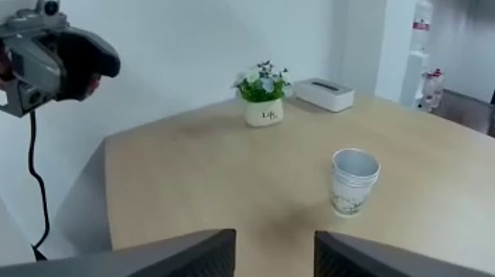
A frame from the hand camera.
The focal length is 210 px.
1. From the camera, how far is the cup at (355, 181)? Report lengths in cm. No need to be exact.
31 cm
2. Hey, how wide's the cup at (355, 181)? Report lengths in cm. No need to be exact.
7 cm
